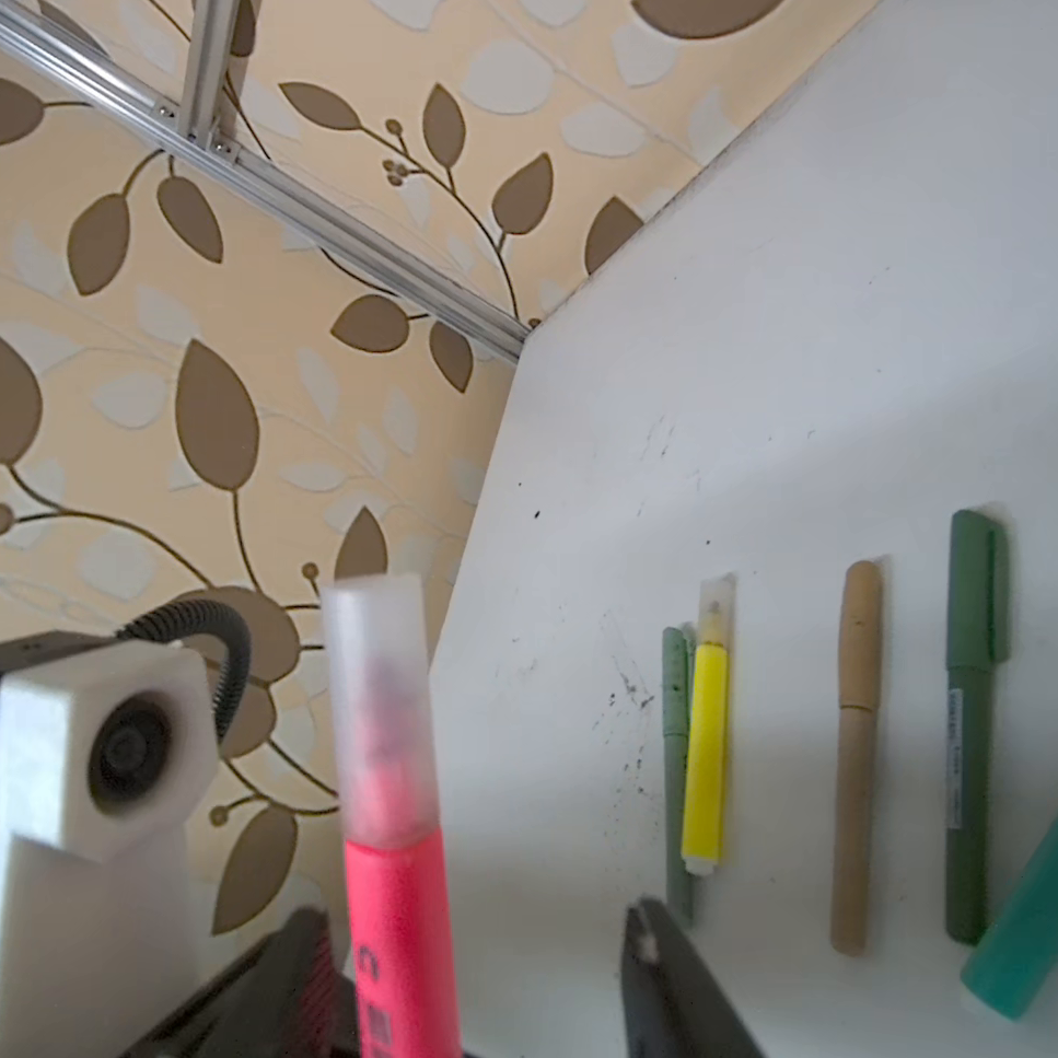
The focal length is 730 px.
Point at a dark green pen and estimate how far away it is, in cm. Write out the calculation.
Pixel: (973, 739)
Edge pixels: (969, 945), (980, 512)
Span in the image = sqrt((980 - 969)^2 + (945 - 512)^2) = 433 px
Real span: about 13.8 cm
Depth = focal length * real span / span in the image = 730 * 13.8 / 433 = 23.3 cm
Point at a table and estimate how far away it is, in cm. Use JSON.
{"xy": [995, 285], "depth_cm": 31.4}
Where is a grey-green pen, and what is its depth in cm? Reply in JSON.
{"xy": [674, 753], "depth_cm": 36.2}
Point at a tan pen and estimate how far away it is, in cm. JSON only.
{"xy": [852, 786], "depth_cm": 27.9}
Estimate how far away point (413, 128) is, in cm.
70.8
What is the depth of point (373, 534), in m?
0.791
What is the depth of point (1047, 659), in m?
0.238
